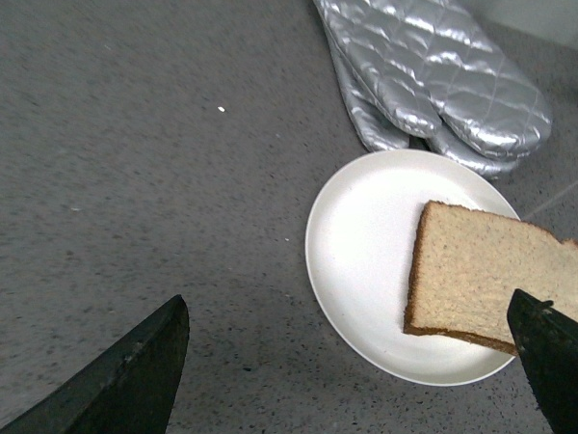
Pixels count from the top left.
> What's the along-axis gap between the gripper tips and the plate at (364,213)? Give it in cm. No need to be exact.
20cm
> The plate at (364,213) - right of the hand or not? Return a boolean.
True
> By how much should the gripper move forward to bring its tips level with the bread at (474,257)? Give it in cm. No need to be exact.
16cm
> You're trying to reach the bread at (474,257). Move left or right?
Right
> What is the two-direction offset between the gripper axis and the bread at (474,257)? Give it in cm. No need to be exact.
Right by 12cm and down by 9cm
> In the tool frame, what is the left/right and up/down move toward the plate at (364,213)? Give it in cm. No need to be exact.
Right by 4cm and down by 7cm
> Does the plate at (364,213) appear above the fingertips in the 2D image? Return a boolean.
True
